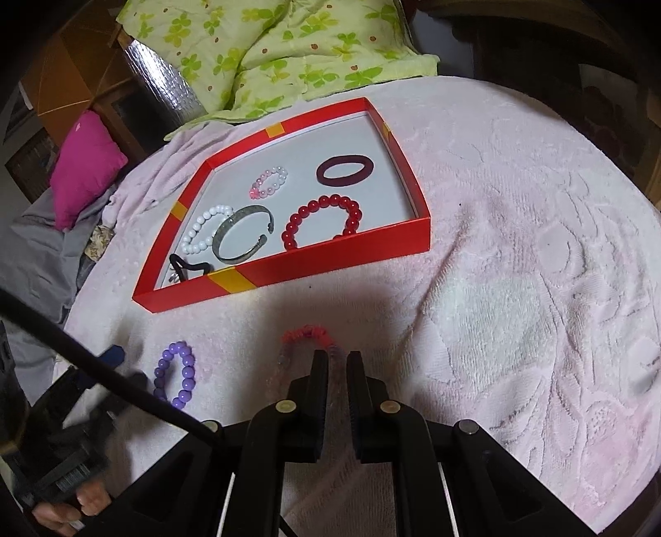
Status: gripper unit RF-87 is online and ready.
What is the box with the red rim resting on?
A pale, textured blanket
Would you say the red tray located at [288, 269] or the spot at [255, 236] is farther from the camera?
the spot at [255, 236]
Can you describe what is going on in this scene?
A black gripper is reaching toward a pink beaded bracelet on a pale, textured blanket. Beyond it is a shallow box with a red rim and several bracelets in it, and a purple beaded bracelet lies on the blanket to the left. Patterned green bedding and a bright pink cushion are in the background.
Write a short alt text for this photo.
A black gripper reaches for a beaded bracelet near a box of assorted bracelets on a bed.
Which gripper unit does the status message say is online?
The gripper unit that is online is RF-87.
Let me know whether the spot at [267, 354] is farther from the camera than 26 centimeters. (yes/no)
no
